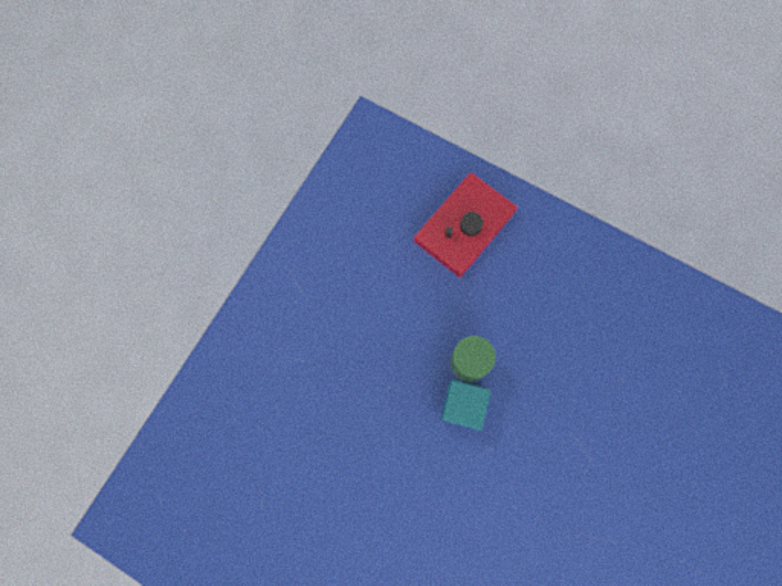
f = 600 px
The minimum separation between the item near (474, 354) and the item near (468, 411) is 0.5 cm.
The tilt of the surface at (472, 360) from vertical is 90 deg.
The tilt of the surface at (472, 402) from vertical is 90 deg.
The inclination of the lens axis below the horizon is 77 deg.
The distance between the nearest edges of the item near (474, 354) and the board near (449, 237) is 6.6 cm.
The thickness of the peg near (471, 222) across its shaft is 2.2 cm.
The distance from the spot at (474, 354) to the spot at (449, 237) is 12.4 cm.
